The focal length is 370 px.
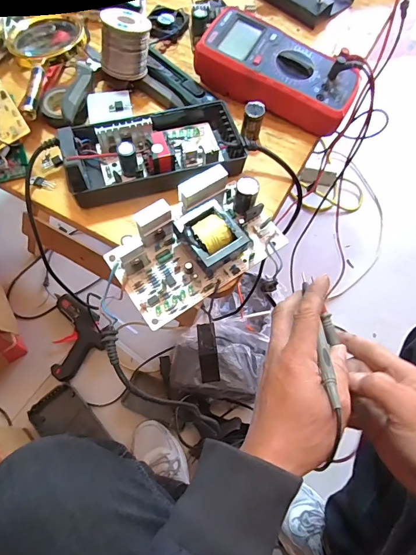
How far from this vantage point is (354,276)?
3.174 ft

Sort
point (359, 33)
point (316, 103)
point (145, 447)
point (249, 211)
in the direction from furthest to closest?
1. point (145, 447)
2. point (359, 33)
3. point (316, 103)
4. point (249, 211)

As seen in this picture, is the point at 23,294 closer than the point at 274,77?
No

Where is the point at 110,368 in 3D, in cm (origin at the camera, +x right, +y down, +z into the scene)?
(-22.3, 20.9, 84.2)

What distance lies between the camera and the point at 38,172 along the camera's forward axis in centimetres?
38.7

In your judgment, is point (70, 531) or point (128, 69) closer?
point (70, 531)

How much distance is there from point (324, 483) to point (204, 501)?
583 mm

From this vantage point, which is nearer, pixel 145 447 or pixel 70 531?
pixel 70 531

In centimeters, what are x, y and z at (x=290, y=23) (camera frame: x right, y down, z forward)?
(11.3, -34.8, 50.7)

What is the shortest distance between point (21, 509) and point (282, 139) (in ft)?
1.413

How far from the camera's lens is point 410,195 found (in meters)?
1.102

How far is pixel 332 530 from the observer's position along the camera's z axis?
56.6 centimetres

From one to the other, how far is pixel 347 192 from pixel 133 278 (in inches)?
35.04

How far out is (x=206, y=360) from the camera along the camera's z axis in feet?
1.552

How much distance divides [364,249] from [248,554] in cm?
90.3

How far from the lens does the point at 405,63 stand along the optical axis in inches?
52.07

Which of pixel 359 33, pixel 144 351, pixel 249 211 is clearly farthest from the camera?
pixel 144 351

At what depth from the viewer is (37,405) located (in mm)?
771

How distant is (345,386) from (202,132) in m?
0.294

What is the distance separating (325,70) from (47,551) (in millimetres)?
519

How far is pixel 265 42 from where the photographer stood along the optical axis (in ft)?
1.368

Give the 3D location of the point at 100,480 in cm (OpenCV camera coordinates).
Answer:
(-8.9, 16.8, 30.2)

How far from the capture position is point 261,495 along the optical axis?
26.4cm
